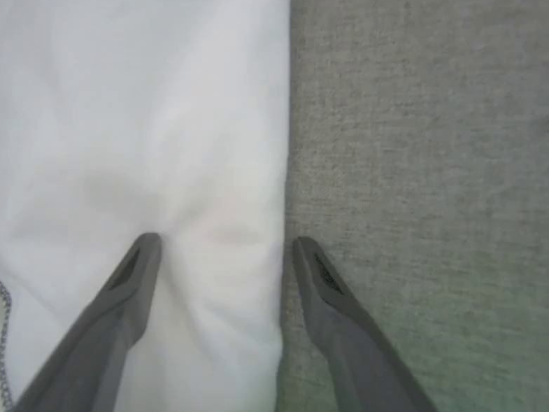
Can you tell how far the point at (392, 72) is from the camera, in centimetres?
Around 10.4 cm
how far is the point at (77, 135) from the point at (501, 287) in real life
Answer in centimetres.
Around 14.7 cm
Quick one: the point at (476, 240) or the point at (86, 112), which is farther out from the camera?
The point at (86, 112)
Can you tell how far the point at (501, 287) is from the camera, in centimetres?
Around 8.8 cm
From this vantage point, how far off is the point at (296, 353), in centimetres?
Around 10.2 cm
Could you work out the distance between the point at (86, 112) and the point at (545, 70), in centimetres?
Around 14.6 cm
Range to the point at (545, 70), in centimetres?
Around 9.1 cm
